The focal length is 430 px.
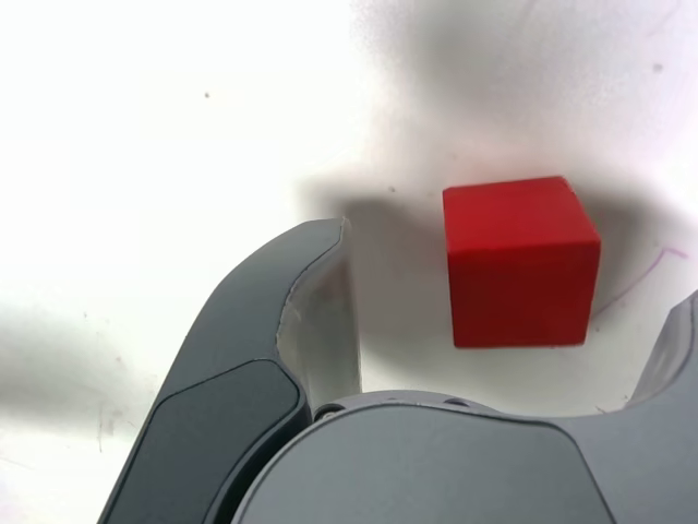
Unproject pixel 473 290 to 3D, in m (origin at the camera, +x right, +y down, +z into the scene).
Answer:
(0.037, 0.008, 0.123)

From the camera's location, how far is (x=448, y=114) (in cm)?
13.5

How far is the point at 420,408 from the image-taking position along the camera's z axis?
2.38 inches

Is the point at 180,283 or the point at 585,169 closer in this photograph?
the point at 585,169

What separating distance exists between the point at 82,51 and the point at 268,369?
0.444ft

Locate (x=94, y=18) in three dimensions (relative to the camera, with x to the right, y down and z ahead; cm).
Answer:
(-8.0, -7.8, 13.5)

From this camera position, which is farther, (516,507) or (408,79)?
(408,79)

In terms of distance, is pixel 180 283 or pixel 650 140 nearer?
pixel 650 140

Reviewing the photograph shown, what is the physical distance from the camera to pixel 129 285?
20.5cm

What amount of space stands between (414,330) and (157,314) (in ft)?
0.42

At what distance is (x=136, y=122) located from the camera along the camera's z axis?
6.06 inches

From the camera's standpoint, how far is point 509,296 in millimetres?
122

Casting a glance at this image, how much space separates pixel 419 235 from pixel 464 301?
0.04m

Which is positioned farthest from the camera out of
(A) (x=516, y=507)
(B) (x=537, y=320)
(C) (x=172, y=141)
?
(C) (x=172, y=141)

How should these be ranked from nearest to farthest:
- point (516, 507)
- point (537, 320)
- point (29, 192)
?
point (516, 507) → point (537, 320) → point (29, 192)

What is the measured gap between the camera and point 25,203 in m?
0.18

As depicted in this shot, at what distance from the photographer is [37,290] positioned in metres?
0.22

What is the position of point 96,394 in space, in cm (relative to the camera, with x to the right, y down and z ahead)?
(-15.8, 8.4, 26.8)

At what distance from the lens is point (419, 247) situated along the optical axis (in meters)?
0.17

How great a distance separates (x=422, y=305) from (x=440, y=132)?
7.5 cm

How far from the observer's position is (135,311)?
215mm

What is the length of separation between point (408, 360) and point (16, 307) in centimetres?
21.1

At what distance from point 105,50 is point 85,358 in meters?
0.18
